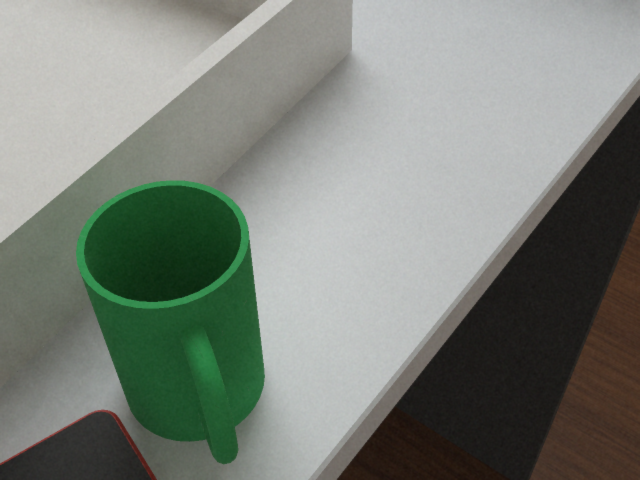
<question>Judging from the image, how far is the spot at (158,287) from the mug seen at (153,338) in metres? Answer in a sentence.</question>
<answer>The distance of the spot at (158,287) from the mug seen at (153,338) is about 0.074 m.</answer>
<question>Judging from the image, how far is the spot at (162,317) from the spot at (199,427) in metres? Answer in a sentence.</question>
<answer>The distance of the spot at (162,317) from the spot at (199,427) is about 0.082 m.</answer>
<question>Judging from the image, how far is the spot at (181,293) from the spot at (569,409) in metres? Answer in a sentence.</question>
<answer>The distance of the spot at (181,293) from the spot at (569,409) is about 1.065 m.</answer>
<question>Judging from the image, how far is the spot at (225,300) from the spot at (14,264) in metres? Answer in a sentence.</question>
<answer>The distance of the spot at (225,300) from the spot at (14,264) is about 0.113 m.</answer>
<question>Find the distance between the mug seen at (153,338) and the camera. I need it in metres. Answer in a sentence.</question>
<answer>The z-distance from the camera to the mug seen at (153,338) is 0.305 m.</answer>
<question>Is it the spot at (225,300) or the spot at (14,264) that's closer to the camera? Answer in a sentence.</question>
<answer>Comparing the spot at (225,300) and the spot at (14,264), the smaller distance from the camera belongs to the spot at (225,300).</answer>
